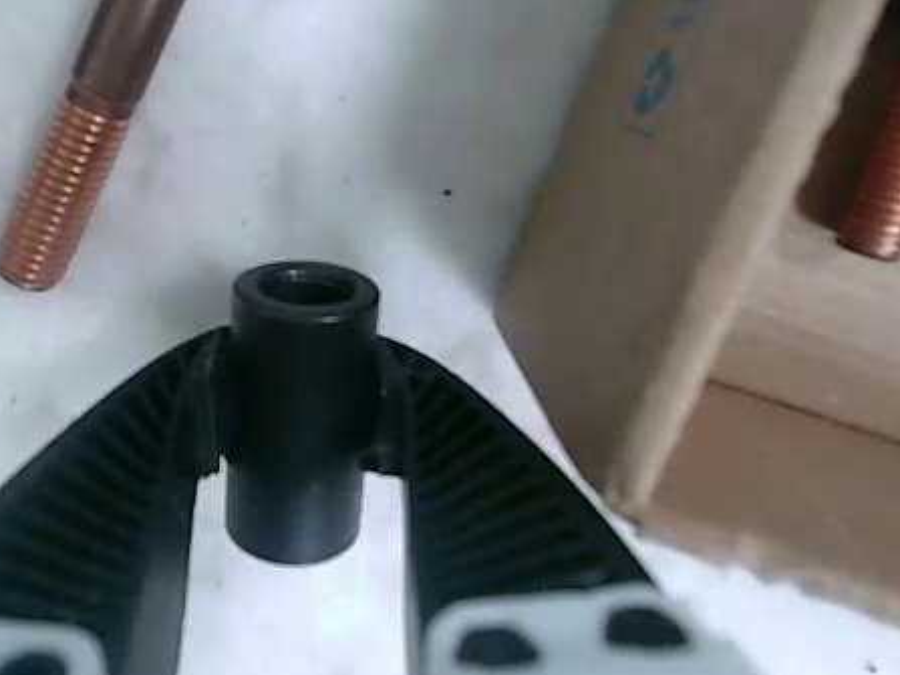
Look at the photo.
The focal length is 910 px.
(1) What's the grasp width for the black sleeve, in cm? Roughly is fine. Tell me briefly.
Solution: About 3cm.
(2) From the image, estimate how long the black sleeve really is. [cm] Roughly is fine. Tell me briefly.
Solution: close to 4cm
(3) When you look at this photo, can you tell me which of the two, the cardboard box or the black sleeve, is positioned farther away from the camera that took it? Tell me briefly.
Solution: The black sleeve is the farther one.
